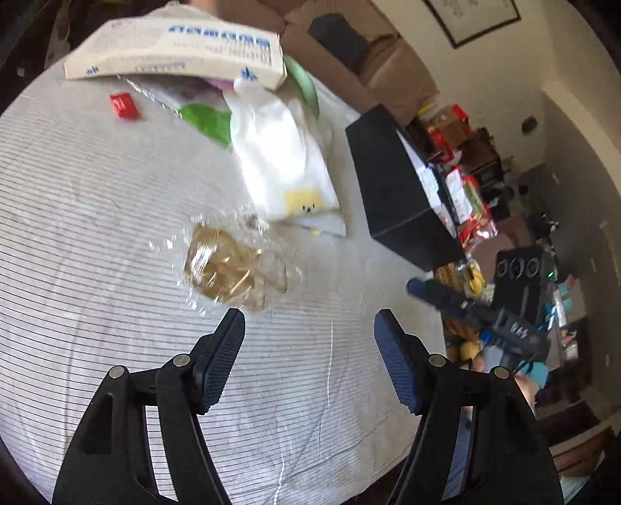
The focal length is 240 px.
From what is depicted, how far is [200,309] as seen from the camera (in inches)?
6.05

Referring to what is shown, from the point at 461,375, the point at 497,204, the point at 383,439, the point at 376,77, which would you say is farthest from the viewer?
the point at 497,204

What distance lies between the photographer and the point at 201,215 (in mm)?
182

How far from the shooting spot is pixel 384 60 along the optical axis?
3.942 ft

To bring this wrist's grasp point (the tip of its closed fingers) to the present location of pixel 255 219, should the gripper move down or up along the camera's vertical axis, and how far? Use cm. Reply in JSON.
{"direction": "up", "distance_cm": 6.4}

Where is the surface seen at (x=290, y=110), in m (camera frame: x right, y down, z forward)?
(-0.020, -0.156, 0.234)

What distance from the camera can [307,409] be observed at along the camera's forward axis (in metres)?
0.179

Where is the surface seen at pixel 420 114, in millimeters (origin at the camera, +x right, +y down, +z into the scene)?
(1041, -1272, 1795)

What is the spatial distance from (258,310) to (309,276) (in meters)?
0.076

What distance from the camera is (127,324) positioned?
112 mm

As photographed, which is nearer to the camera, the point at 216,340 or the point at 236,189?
the point at 216,340

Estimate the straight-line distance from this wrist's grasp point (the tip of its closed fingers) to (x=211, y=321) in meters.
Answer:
0.075

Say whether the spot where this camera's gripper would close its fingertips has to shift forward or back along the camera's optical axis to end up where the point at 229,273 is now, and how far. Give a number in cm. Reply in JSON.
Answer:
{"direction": "forward", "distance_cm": 5.2}

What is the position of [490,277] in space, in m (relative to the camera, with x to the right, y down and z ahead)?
(1.401, 0.208, 1.453)

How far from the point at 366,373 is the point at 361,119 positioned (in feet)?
1.734

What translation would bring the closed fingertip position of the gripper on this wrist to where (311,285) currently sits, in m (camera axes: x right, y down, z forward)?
(0.003, 0.001, 0.114)

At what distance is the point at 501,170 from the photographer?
6.665 ft

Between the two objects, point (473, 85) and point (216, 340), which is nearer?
point (216, 340)

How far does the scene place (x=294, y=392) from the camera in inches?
7.04

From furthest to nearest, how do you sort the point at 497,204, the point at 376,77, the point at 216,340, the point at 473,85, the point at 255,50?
the point at 497,204 → the point at 473,85 → the point at 376,77 → the point at 255,50 → the point at 216,340

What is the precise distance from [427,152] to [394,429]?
68.86 inches

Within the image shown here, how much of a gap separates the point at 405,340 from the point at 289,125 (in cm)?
23.7

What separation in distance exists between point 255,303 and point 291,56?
41.19 inches

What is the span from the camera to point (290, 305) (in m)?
0.214

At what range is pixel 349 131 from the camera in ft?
1.719

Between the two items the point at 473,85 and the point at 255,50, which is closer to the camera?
the point at 255,50

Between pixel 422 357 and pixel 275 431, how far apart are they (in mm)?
145
